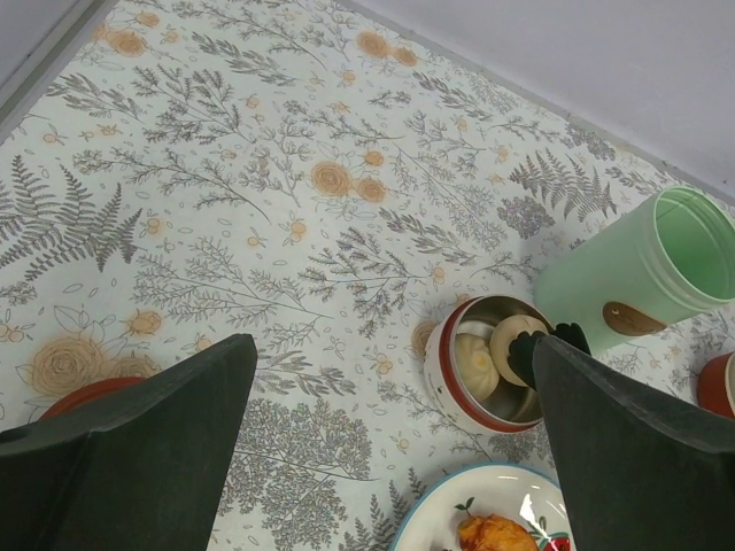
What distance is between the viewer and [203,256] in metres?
0.41

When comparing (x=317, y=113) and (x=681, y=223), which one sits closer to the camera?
(x=681, y=223)

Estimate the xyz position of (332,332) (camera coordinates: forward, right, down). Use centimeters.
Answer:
(41.6, -2.8, 4.8)

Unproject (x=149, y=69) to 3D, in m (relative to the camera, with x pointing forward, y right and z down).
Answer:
(0.466, -0.198, -0.189)

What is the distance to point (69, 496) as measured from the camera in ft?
0.23

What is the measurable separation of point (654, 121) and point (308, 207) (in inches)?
19.64

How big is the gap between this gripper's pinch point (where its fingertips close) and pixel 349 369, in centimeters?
26.7

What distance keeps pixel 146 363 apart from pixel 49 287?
0.09 metres

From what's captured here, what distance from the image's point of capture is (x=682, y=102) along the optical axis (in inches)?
23.79

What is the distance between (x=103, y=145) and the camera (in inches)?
16.63

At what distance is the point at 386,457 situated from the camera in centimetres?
38.8

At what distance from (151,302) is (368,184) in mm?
225

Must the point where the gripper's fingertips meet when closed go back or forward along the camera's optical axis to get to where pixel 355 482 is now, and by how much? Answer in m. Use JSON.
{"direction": "forward", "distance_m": 0.225}

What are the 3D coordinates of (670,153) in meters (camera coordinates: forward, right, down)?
(0.674, 0.434, -0.175)

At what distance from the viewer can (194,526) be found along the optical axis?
110 mm

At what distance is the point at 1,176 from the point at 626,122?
69.5 centimetres

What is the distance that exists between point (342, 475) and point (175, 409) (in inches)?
11.87

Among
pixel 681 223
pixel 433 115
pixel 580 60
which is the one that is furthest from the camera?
pixel 580 60

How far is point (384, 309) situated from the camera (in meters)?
0.44

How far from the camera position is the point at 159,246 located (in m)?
0.40

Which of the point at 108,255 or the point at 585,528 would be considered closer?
the point at 585,528

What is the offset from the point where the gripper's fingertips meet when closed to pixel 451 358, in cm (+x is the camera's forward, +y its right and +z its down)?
(22.9, 5.7, 4.4)

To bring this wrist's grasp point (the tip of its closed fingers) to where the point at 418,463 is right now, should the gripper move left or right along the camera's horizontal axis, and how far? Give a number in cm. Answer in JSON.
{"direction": "right", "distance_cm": 3.3}

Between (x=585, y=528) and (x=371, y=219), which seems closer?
(x=585, y=528)

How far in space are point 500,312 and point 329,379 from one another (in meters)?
0.16

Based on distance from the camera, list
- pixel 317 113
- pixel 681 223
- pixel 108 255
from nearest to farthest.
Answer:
pixel 108 255 → pixel 681 223 → pixel 317 113

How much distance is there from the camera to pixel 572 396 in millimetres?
114
